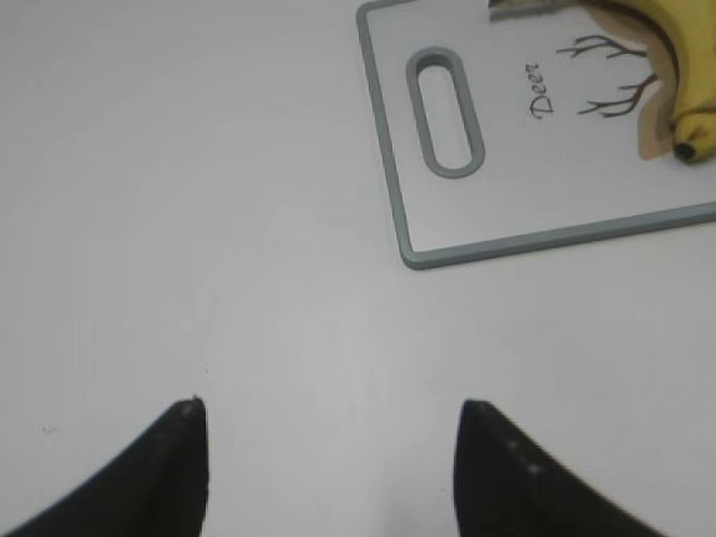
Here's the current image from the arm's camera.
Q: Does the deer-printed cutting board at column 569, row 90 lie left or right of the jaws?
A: right
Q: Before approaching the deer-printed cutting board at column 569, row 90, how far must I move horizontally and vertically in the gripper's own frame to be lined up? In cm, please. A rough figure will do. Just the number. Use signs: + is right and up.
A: 16, 5
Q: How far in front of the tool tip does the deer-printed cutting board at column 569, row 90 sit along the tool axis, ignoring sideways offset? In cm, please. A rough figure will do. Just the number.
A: 33
